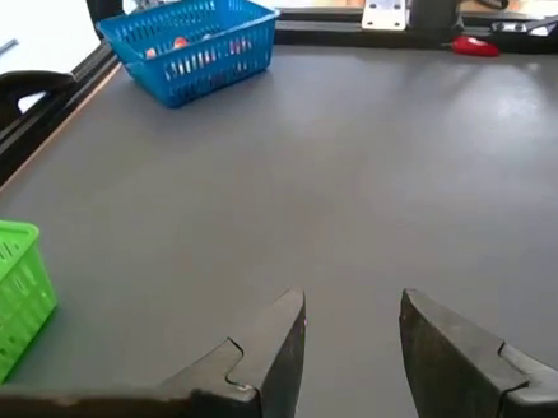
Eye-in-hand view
Prompt: fingertips to the red chili pepper @ (465, 45), forward component along the tool axis only (centimetres)? Just the number.
Response: 40.6

Prompt: Relative to the TCP, is the blue basket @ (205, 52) off to the right?
Response: no

Prompt: Along the approach direction, how far must the gripper still advance to reach the blue basket (centimetres)? Just the number.
Response: 32.7

Prompt: Operator here: in the gripper camera, should I jog up or down to aim at the blue basket?
Response: up

